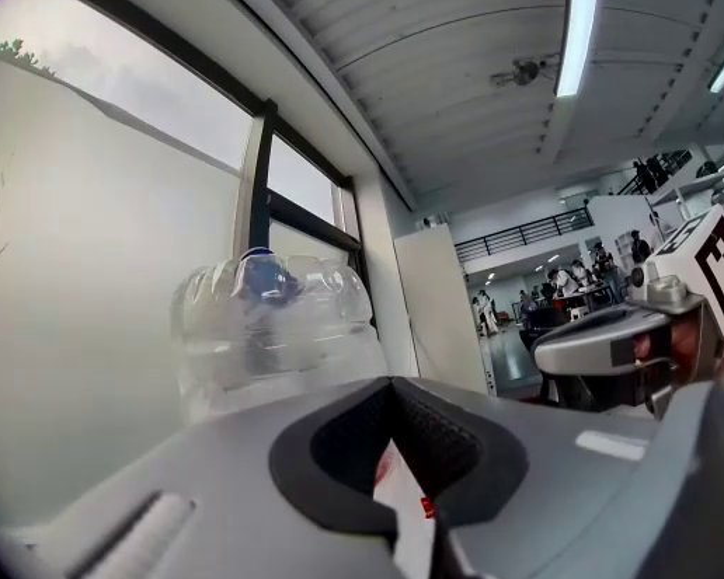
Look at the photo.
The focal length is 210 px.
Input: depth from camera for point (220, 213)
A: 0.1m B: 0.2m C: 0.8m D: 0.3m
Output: C
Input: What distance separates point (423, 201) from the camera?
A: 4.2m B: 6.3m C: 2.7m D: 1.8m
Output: C
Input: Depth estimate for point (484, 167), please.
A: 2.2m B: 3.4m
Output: A
